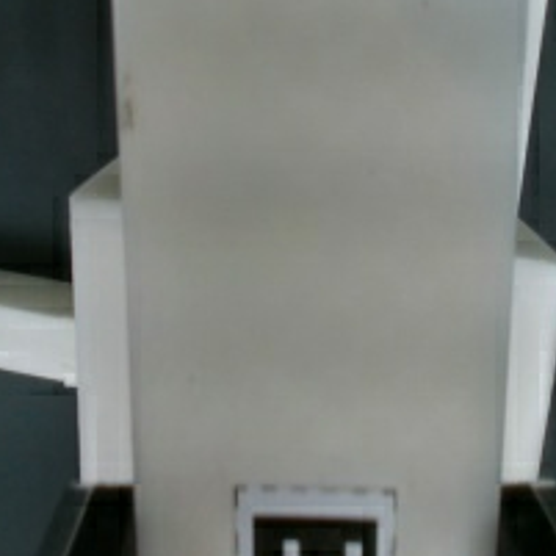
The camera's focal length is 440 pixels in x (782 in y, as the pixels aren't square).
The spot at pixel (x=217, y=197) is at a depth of 6.6 cm.
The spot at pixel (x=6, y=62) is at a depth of 23.5 cm.
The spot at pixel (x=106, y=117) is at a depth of 23.7 cm.
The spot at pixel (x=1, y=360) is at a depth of 22.0 cm.
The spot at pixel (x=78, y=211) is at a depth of 11.0 cm.
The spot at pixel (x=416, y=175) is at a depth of 6.6 cm.
